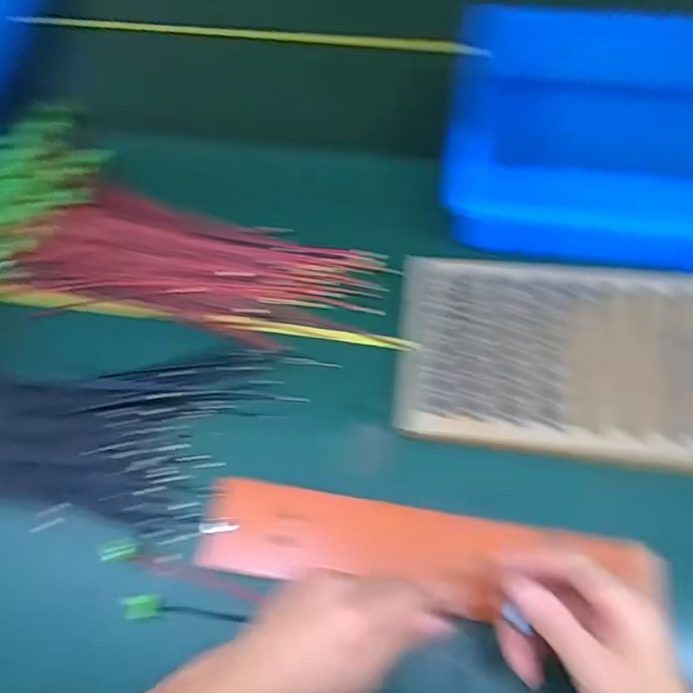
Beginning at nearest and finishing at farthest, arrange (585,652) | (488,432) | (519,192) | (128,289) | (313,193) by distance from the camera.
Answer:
1. (585,652)
2. (488,432)
3. (128,289)
4. (519,192)
5. (313,193)

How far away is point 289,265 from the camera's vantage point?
1.896 ft

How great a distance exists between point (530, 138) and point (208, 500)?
1.746ft

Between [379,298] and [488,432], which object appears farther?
[379,298]

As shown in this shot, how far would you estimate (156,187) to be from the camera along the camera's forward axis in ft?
2.14

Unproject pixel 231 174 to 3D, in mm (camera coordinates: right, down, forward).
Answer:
(-141, -212, 704)

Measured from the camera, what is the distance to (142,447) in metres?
0.49

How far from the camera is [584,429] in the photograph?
1.500ft

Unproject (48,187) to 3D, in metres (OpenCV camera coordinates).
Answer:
(-0.324, -0.172, 0.623)

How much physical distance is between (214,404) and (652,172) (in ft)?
1.76

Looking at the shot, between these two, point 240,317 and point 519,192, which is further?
point 519,192

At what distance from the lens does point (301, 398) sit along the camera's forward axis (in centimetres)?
51.4

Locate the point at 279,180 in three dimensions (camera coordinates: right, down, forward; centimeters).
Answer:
(-8.6, -21.3, 73.3)

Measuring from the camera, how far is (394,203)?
760 mm

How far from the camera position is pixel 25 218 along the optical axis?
604 millimetres

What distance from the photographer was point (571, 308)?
505mm

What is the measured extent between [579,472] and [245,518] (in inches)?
10.60

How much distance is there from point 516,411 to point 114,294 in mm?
408

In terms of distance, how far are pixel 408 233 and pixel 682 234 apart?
12.63 inches

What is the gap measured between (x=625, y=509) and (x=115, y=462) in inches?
16.63

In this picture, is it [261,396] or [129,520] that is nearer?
[129,520]

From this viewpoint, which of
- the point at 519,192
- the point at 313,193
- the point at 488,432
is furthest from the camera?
the point at 313,193

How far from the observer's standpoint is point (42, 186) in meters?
0.62
